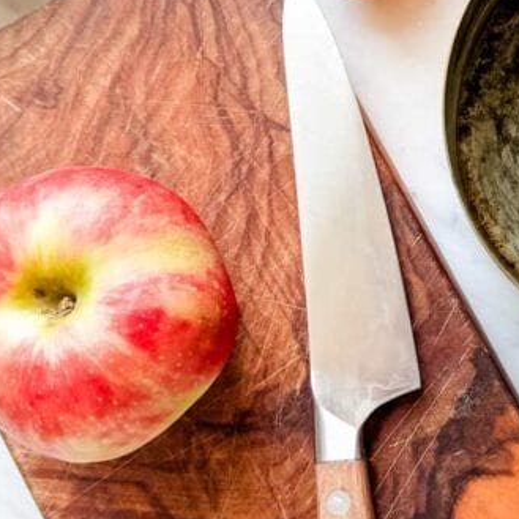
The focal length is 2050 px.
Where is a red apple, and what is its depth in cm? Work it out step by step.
Location: (87, 313)
Edge pixels: (87, 166), (87, 461)
Apparent size = 461 − 166 = 295 px
Physical size ≈ 8.6 cm
Distance from the camera = focal length × physical size / apparent size = 2050 × 8.6 / 295 = 59.8 cm
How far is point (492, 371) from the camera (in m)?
0.64
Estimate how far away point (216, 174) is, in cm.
65.0
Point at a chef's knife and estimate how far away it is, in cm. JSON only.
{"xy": [347, 374], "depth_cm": 62.8}
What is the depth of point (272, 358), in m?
0.65
